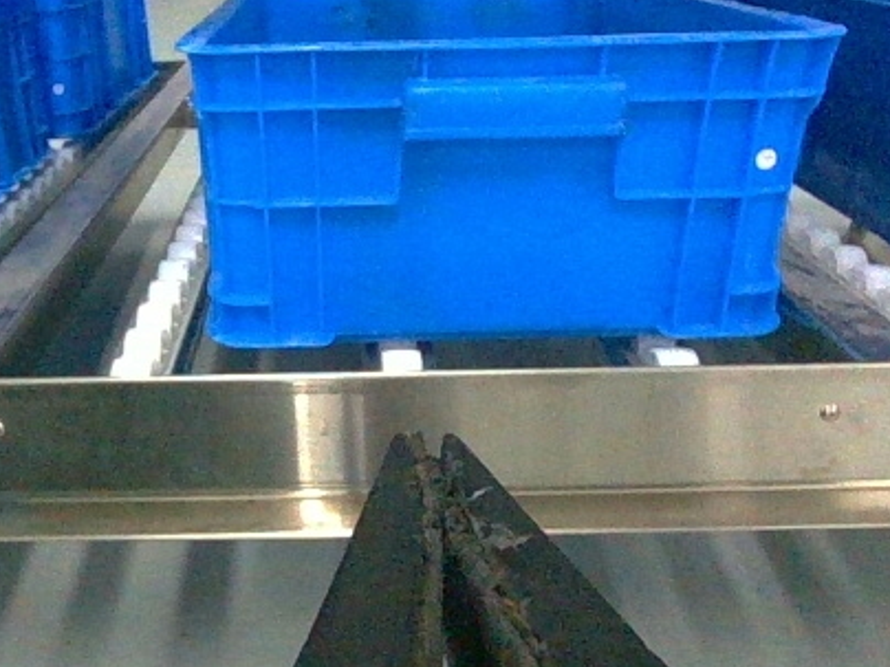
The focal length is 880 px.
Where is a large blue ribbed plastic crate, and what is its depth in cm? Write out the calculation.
Location: (516, 150)
Edges: (204, 162), (798, 147)
Size in the image = √((798 - 204)² + (162 - 147)²) = 594 px
True size ≈ 29.4 cm
Depth = focal length × true size / size in the image = 880 × 29.4 / 594 = 43.6 cm
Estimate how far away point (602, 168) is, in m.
0.433
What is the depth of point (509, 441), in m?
0.423
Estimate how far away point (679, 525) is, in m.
0.438
